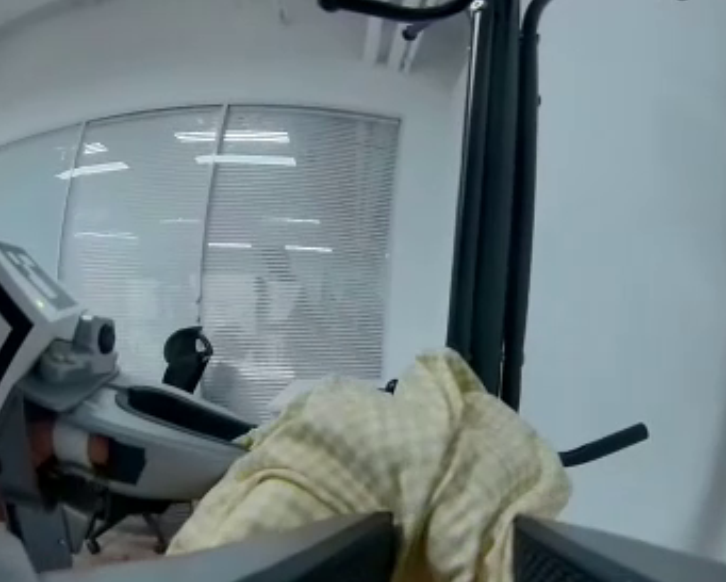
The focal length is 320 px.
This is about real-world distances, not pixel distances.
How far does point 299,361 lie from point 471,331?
69.90 inches

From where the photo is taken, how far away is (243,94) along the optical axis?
76.38 inches

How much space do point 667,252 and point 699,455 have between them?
314 mm

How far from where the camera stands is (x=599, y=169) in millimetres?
540

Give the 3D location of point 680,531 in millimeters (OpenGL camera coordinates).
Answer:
(436, -333, -221)

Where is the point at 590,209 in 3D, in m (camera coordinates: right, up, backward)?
(0.458, 0.192, -0.561)

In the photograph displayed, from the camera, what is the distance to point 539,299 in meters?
0.74

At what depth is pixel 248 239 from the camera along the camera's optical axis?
1910 mm

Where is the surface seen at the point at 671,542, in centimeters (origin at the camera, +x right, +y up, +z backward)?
(43.3, -35.8, -22.7)

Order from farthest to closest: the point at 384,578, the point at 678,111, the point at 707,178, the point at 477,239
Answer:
the point at 678,111 > the point at 707,178 > the point at 477,239 > the point at 384,578

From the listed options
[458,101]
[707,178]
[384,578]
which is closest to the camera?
[384,578]

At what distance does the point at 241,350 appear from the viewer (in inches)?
73.70

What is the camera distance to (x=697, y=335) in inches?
11.10

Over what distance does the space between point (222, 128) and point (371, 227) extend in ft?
3.64

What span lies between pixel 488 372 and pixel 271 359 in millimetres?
1828

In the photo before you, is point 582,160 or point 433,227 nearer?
point 582,160

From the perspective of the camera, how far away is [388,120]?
1946mm

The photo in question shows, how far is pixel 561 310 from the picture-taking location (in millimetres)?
636

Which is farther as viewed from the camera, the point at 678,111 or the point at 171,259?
the point at 171,259

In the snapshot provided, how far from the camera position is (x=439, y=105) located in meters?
1.94

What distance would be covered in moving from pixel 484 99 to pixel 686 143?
428 mm

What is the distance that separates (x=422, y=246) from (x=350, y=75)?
1.18m
